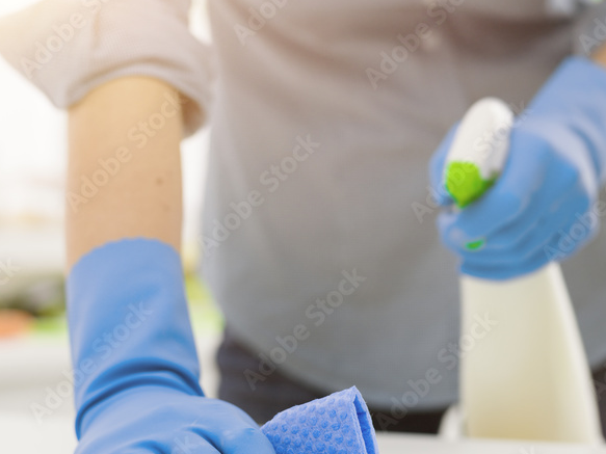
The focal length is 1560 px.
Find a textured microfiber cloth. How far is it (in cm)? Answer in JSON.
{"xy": [300, 450], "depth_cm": 88.9}
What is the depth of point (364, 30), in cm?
130.5
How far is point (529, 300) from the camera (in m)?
1.156
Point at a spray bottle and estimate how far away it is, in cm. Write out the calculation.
Position in the image: (519, 319)
Opposite edges: (472, 107), (541, 437)
Span in pixels = √((541 - 472)² + (437 - 107)²) = 337 px
Physical span ≈ 24.9 cm
Depth = focal length · physical span / span in pixels = 1560 · 24.9 / 337 = 115.3 cm
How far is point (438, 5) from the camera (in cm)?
129.8
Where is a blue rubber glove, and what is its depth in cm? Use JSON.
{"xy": [155, 397], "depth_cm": 96.9}
